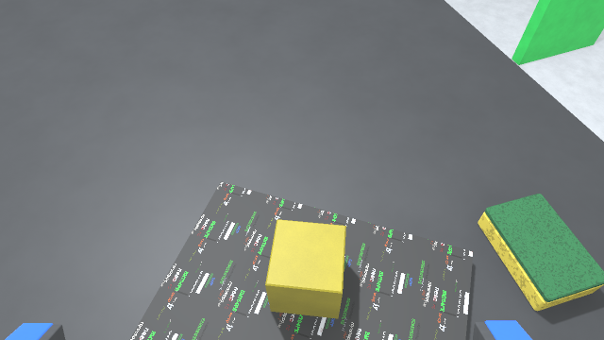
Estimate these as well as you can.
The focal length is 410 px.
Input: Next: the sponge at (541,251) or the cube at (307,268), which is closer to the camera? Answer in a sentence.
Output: In the depth comparison of the sponge at (541,251) and the cube at (307,268), the closer one is the cube.
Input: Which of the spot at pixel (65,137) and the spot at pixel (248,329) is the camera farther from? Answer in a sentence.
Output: Of the two, the spot at pixel (65,137) and the spot at pixel (248,329), the farther is the spot at pixel (65,137).
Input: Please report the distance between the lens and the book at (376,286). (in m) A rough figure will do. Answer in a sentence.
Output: From the viewpoint of this photo, the book at (376,286) is 0.32m away.
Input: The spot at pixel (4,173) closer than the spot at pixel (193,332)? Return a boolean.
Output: false
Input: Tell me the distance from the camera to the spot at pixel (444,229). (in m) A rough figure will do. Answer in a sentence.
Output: The distance between the camera and the spot at pixel (444,229) comes out to 0.37m.
